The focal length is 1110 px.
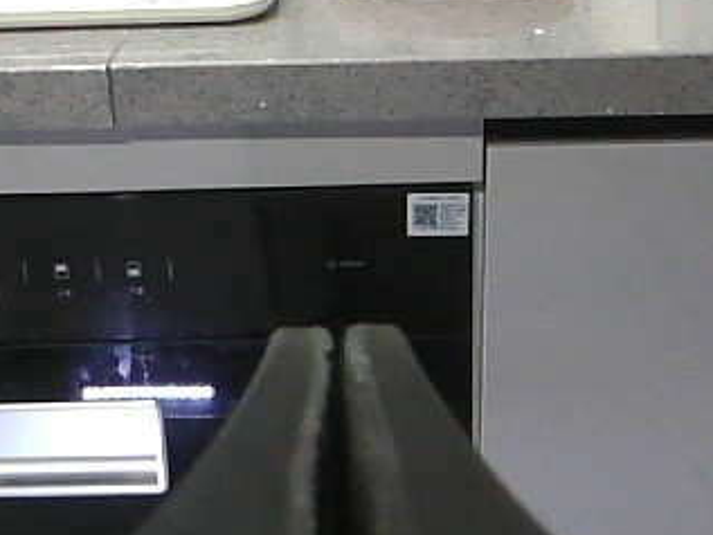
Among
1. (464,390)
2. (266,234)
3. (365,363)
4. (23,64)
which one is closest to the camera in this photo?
(365,363)

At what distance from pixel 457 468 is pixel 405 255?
2.117 ft

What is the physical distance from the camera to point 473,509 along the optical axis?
0.09 metres

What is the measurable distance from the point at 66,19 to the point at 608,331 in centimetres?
41.6

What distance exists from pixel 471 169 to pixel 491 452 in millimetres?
216

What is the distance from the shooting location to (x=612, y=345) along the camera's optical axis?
0.76 m

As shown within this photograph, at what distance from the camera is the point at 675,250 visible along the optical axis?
72.7 centimetres

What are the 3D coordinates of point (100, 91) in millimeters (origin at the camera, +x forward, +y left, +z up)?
(665, 155, 106)

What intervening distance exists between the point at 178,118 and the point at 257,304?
0.14 m

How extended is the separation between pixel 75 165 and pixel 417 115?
8.56 inches

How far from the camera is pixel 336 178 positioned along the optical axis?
70.7 centimetres

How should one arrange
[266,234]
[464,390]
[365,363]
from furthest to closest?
[464,390], [266,234], [365,363]

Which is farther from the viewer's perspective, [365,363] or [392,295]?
[392,295]

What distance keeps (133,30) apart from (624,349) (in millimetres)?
388

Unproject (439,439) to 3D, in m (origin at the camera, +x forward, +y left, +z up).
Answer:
(0.095, -0.007, -0.014)

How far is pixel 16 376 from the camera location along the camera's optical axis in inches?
30.65

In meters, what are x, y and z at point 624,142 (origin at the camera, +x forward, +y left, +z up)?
(0.691, -0.165, 0.077)

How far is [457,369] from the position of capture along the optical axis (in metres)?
0.78

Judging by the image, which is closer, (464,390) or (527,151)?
(527,151)

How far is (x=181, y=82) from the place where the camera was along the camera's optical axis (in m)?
0.66

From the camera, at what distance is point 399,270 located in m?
0.74

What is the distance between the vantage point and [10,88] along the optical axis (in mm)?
664

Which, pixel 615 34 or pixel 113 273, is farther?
pixel 113 273
